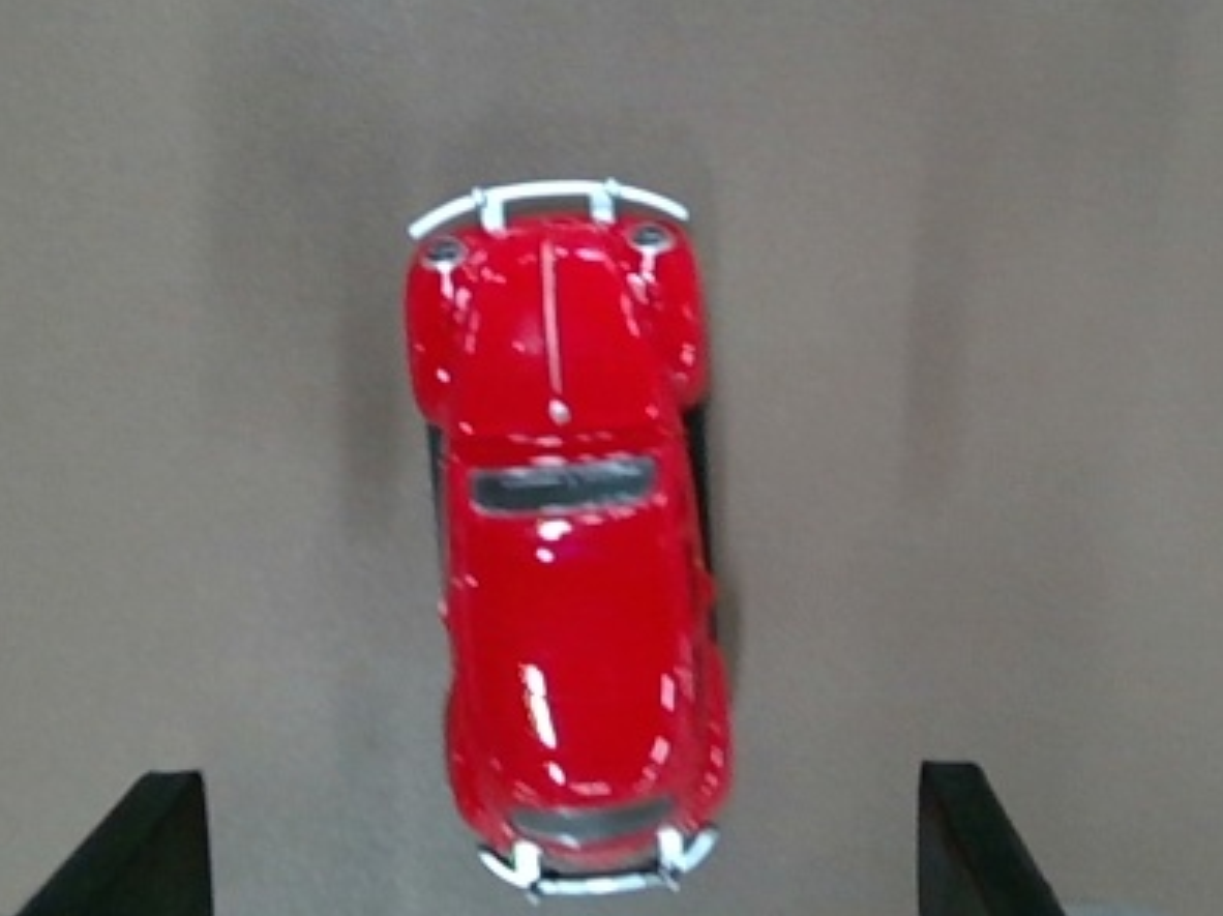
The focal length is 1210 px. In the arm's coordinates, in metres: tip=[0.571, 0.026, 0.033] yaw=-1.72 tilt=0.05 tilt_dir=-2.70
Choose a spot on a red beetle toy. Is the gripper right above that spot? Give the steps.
Red beetle toy: at (566, 572)
Where the gripper would land: (573, 753)
Error right in the image ≈ -0.001 m
Error up in the image ≈ 0.027 m
Image right, in the arm's axes = (cos(yaw), sin(yaw)) = (cos(-1.72), sin(-1.72)) = (-0.149, -0.989)
Image up, in the arm's axes = (-sin(yaw), cos(yaw)) = (0.989, -0.149)
Move = error right * image right + error up * image up = -0.001 * (-0.149, -0.989) + 0.027 * (0.989, -0.149) = (0.027, -0.003) m
New position = tip + move = (0.571, 0.026) + (0.027, -0.003) = (0.598, 0.023) m
Length of the move = sqrt(0.027^2 + (-0.003)^2) = 0.027 m
Lined up (within 0.02 m)? 0.027 >= 0.02, so no
